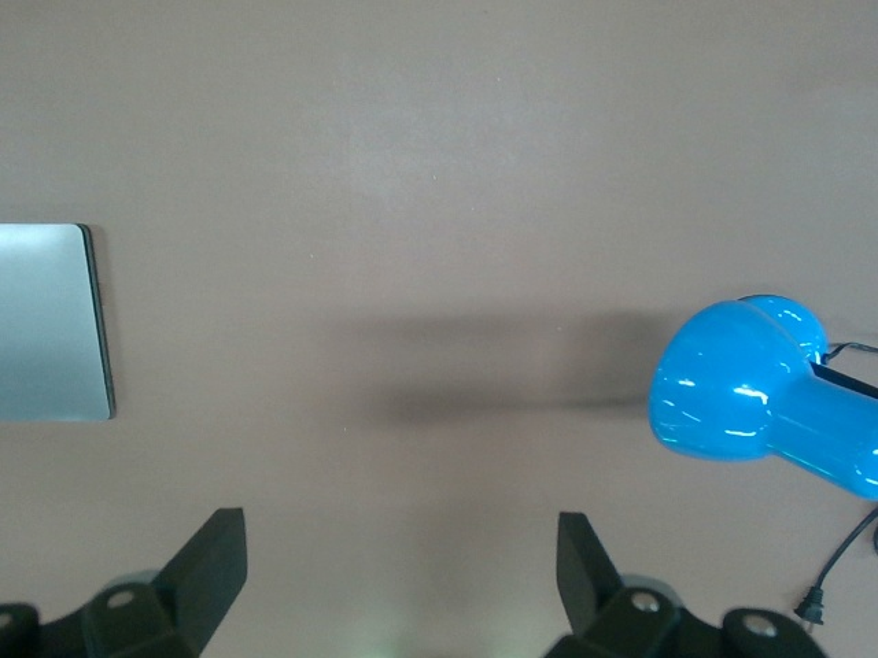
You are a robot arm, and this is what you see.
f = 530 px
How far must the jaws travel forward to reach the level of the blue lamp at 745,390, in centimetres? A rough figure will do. 15 centimetres
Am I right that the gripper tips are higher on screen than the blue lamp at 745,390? No
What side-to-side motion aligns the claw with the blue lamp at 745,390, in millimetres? Right 195 millimetres
